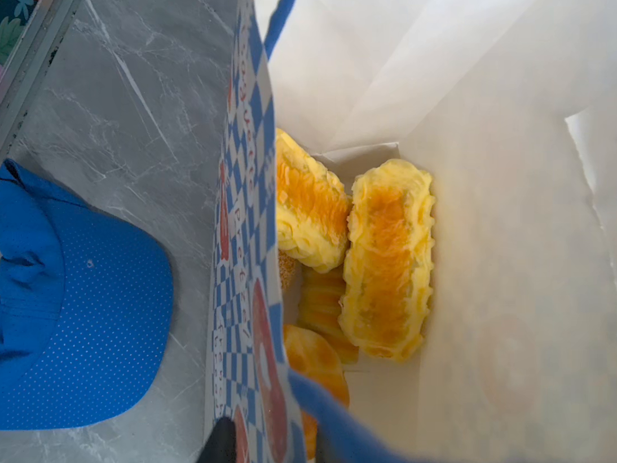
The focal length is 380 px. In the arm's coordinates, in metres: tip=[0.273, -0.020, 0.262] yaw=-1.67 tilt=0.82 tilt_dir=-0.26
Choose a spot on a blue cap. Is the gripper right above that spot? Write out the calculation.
Blue cap: pixel (51, 302)
Going straight down, the gripper lands at: (277, 440)
Gap right in the image ≈ -0.139 m
Gap up in the image ≈ 0.061 m
Image right, in the arm's axes = (cos(yaw), sin(yaw)) = (cos(-1.67), sin(-1.67)) = (-0.099, -0.995)
Image up, in the arm's axes = (-sin(yaw), cos(yaw)) = (0.995, -0.099)
Move = gap right × image right + gap up × image up = -0.139 × (-0.099, -0.995) + 0.061 × (0.995, -0.099) = (0.074, 0.132) m
New position = tip + move = (0.273, -0.020) + (0.074, 0.132) = (0.347, 0.112) m
Distance to move = √(0.074² + 0.132²) = 0.151 m
Lined up (within 0.02 m)? 0.151 ≥ 0.02, so no
